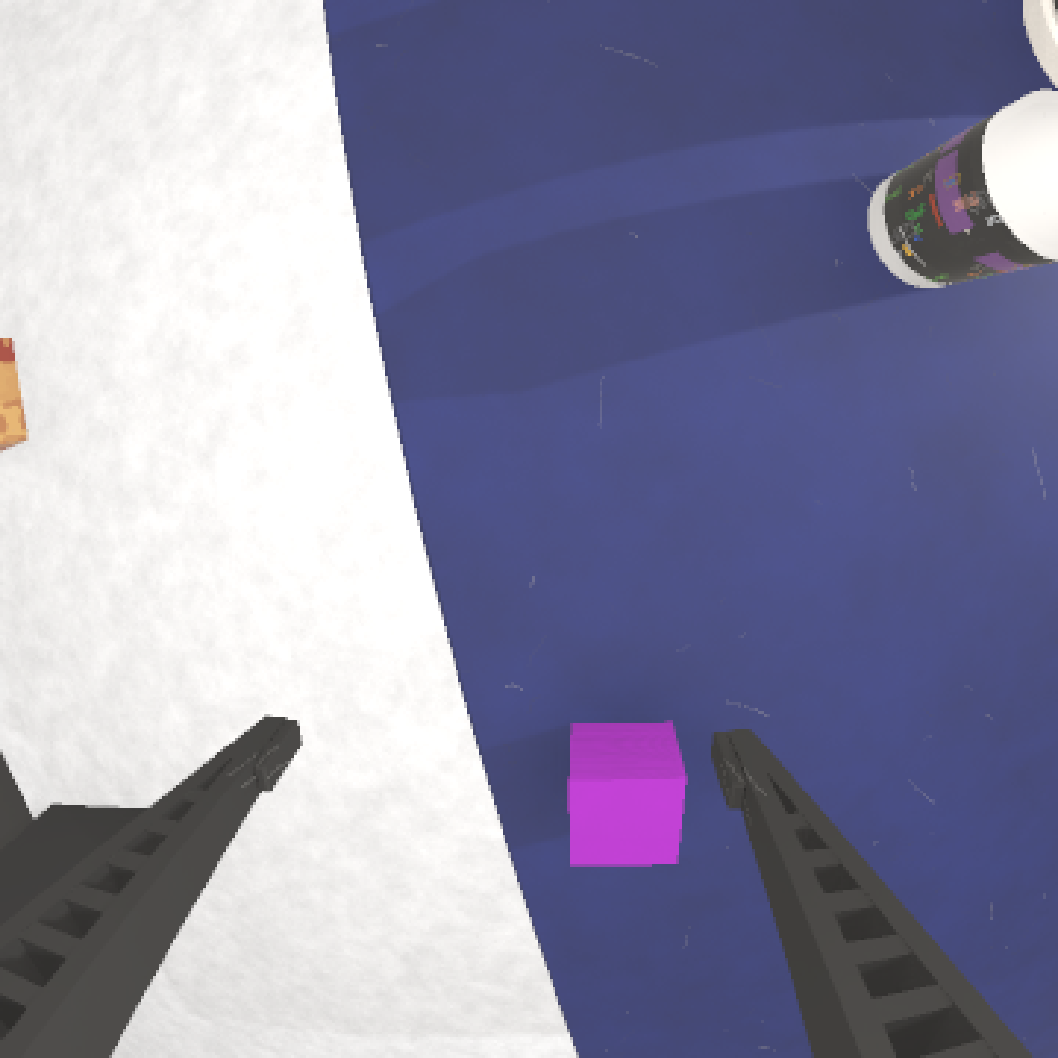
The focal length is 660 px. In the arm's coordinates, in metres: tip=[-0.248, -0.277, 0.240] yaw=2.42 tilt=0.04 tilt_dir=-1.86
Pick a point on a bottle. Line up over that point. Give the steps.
Bottle: pixel (1041, 183)
Spot straight below the gripper: (546, 536)
Offset right in the picture ≈ 0.131 m
Offset up in the picture ≈ 0.118 m
Picture right, in the arm's axes = (cos(yaw), sin(yaw)) = (cos(2.42), sin(2.42)) = (-0.751, 0.661)
Picture up, in the arm's axes = (-sin(yaw), cos(yaw)) = (-0.661, -0.751)
Move = offset right × picture right + offset up × picture up = 0.131 × (-0.751, 0.661) + 0.118 × (-0.661, -0.751) = (-0.176, -0.002) m
New position = tip + move = (-0.248, -0.277) + (-0.176, -0.002) = (-0.424, -0.279) m
Distance to move = √((-0.176)² + (-0.002)²) = 0.176 m
Lined up to begin with (within 0.02 m)? 0.176 ≥ 0.02, so no
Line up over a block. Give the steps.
Block: pixel (624, 794)
Spot straight below the gripper: (546, 536)
Offset right in the picture ≈ 0.031 m
Offset up in the picture ≈ -0.087 m
Picture right, in the arm's axes = (cos(yaw), sin(yaw)) = (cos(2.42), sin(2.42)) = (-0.751, 0.661)
Picture up, in the arm's axes = (-sin(yaw), cos(yaw)) = (-0.661, -0.751)
Move = offset right × picture right + offset up × picture up = 0.031 × (-0.751, 0.661) + (-0.087) × (-0.661, -0.751) = (0.034, 0.086) m
New position = tip + move = (-0.248, -0.277) + (0.034, 0.086) = (-0.214, -0.191) m
Distance to move = √(0.034² + 0.086²) = 0.092 m
Lined up to begin with (within 0.02 m)? 0.092 ≥ 0.02, so no
